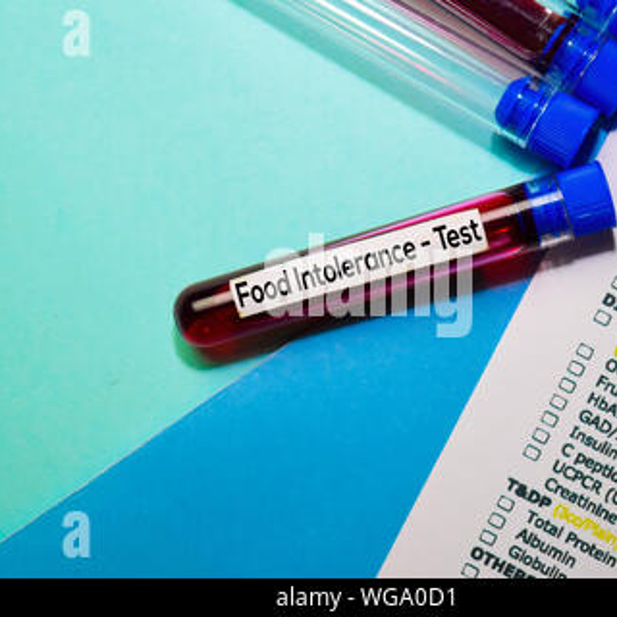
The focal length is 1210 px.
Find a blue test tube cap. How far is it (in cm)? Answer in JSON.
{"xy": [548, 120], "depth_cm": 24.0}
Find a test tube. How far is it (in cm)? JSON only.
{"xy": [392, 263], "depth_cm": 24.1}
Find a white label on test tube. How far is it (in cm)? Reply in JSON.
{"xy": [359, 263], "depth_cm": 24.1}
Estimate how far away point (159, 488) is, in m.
0.257
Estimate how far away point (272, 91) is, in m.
0.258
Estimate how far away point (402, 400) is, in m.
0.255
